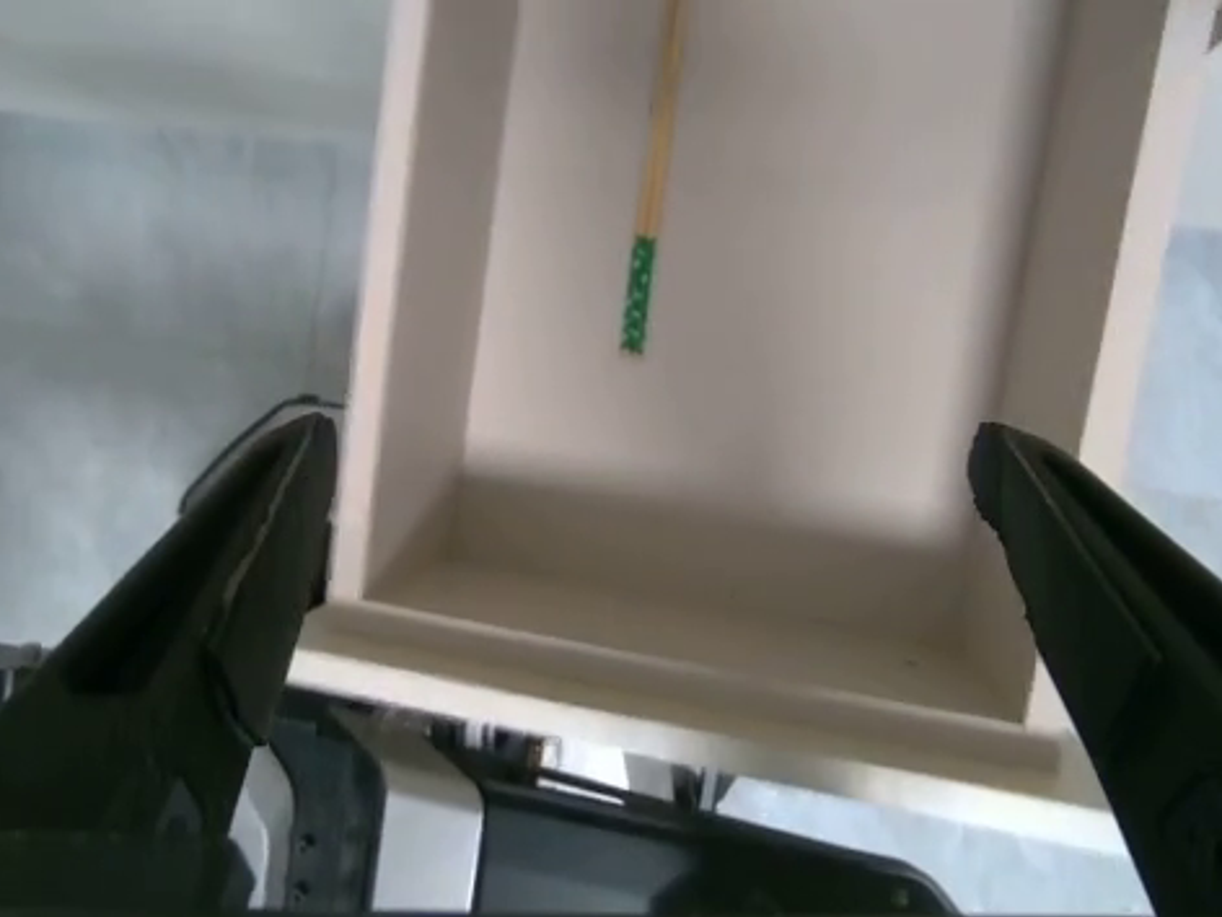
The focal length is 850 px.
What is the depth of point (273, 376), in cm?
96.1
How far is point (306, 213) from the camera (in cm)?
89.7
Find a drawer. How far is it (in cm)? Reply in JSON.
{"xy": [671, 560], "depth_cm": 53.0}
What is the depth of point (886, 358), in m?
0.490
